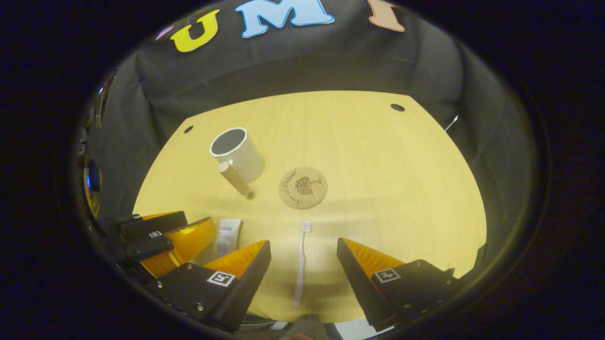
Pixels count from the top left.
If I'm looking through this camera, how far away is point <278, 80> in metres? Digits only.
0.488
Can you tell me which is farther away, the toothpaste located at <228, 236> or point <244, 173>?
point <244, 173>
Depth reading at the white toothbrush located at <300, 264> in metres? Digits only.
0.172
